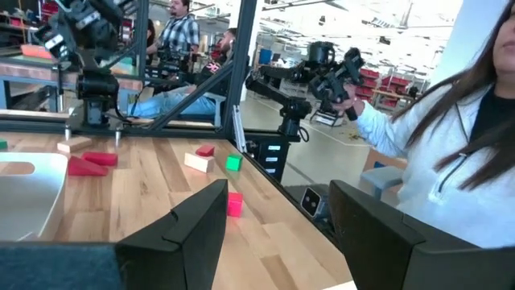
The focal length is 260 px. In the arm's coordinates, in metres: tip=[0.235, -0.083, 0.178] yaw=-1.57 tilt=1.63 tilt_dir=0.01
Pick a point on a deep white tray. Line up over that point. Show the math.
Deep white tray: pixel (30, 192)
Spot straight below the gripper: below the image
Offset right in the image ≈ -0.305 m
Offset up in the image ≈ 0.224 m
Image right, in the arm's axes = (cos(yaw), sin(yaw)) = (cos(-1.57), sin(-1.57)) = (0.001, -1.000)
Image up, in the arm's axes = (-sin(yaw), cos(yaw)) = (1.000, 0.001)
Move = offset right × image right + offset up × image up = -0.305 × (0.001, -1.000) + 0.224 × (1.000, 0.001) = (0.224, 0.305) m
Target = tip + move = (0.235, -0.083) + (0.224, 0.305) = (0.459, 0.222) m
Distance to move = √(0.224² + 0.305²) = 0.378 m
Lined up before the move (within 0.02 m)? 0.378 ≥ 0.02, so no
